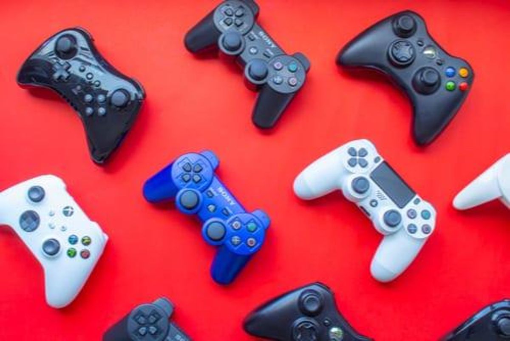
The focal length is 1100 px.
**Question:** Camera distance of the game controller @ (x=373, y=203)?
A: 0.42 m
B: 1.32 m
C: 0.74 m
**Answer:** B: 1.32 m

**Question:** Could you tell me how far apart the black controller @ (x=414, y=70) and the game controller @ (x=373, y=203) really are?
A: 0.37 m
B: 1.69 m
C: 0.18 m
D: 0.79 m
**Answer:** C: 0.18 m

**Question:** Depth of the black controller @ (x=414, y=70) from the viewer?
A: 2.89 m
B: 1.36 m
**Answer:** B: 1.36 m

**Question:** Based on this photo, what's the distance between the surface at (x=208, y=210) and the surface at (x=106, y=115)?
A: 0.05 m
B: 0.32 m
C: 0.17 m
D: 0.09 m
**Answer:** C: 0.17 m

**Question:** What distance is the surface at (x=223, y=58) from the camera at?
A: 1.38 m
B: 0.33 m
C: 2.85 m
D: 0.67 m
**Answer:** A: 1.38 m

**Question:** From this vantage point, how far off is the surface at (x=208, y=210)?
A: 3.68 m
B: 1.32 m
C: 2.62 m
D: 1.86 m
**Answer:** B: 1.32 m

